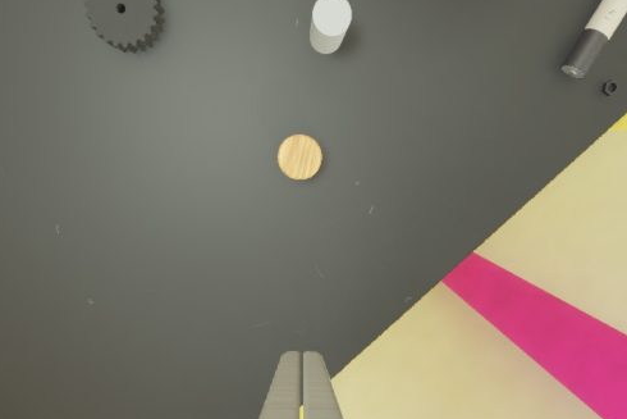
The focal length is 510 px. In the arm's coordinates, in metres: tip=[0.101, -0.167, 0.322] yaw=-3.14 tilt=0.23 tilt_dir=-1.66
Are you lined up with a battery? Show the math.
Battery: at (600, 27)
Where the gripper would land: (294, 223)
Gap right in the image: about 0.211 m
Gap up in the image: about 0.139 m
Image right, in the arm's axes = (cos(yaw), sin(yaw)) = (cos(-3.14), sin(-3.14)) = (-1.000, -0.002)
Image up, in the arm's axes = (-sin(yaw), cos(yaw)) = (0.002, -1.000)
Move = gap right * image right + gap up * image up = 0.211 * (-1.000, -0.002) + 0.139 * (0.002, -1.000) = (-0.211, -0.139) m
Goal = tip + move = (0.101, -0.167) + (-0.211, -0.139) = (-0.110, -0.306) m
Distance to move = sqrt((-0.211)^2 + (-0.139)^2) = 0.253 m
Lined up (within 0.02 m)? 0.253 >= 0.02, so no
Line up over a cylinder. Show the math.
Cylinder: at (300, 156)
Where the gripper would land: (294, 223)
Gap right in the image: about 0.003 m
Gap up in the image: about 0.050 m
Image right, in the arm's axes = (cos(yaw), sin(yaw)) = (cos(-3.14), sin(-3.14)) = (-1.000, -0.002)
Image up, in the arm's axes = (-sin(yaw), cos(yaw)) = (0.002, -1.000)
Move = gap right * image right + gap up * image up = 0.003 * (-1.000, -0.002) + 0.050 * (0.002, -1.000) = (-0.003, -0.050) m
Goal = tip + move = (0.101, -0.167) + (-0.003, -0.050) = (0.098, -0.217) m
Distance to move = sqrt((-0.003)^2 + (-0.050)^2) = 0.050 m
Lined up to begin with (within 0.02 m)? 0.050 >= 0.02, so no
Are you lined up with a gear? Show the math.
Gear: at (124, 10)
Where the gripper would land: (294, 223)
Gap right in the image: about -0.118 m
Gap up in the image: about 0.146 m
Image right, in the arm's axes = (cos(yaw), sin(yaw)) = (cos(-3.14), sin(-3.14)) = (-1.000, -0.002)
Image up, in the arm's axes = (-sin(yaw), cos(yaw)) = (0.002, -1.000)
Move = gap right * image right + gap up * image up = -0.118 * (-1.000, -0.002) + 0.146 * (0.002, -1.000) = (0.118, -0.146) m
Goal = tip + move = (0.101, -0.167) + (0.118, -0.146) = (0.219, -0.313) m
Distance to move = sqrt(0.118^2 + (-0.146)^2) = 0.188 m
Lined up (within 0.02 m)? 0.188 >= 0.02, so no
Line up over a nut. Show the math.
Nut: at (614, 87)
Where the gripper would land: (294, 223)
Gap right in the image: about 0.236 m
Gap up in the image: about 0.102 m
Image right, in the arm's axes = (cos(yaw), sin(yaw)) = (cos(-3.14), sin(-3.14)) = (-1.000, -0.002)
Image up, in the arm's axes = (-sin(yaw), cos(yaw)) = (0.002, -1.000)
Move = gap right * image right + gap up * image up = 0.236 * (-1.000, -0.002) + 0.102 * (0.002, -1.000) = (-0.236, -0.102) m
Goal = tip + move = (0.101, -0.167) + (-0.236, -0.102) = (-0.135, -0.269) m
Distance to move = sqrt((-0.236)^2 + (-0.102)^2) = 0.257 m
Lined up to begin with (within 0.02 m)? 0.257 >= 0.02, so no
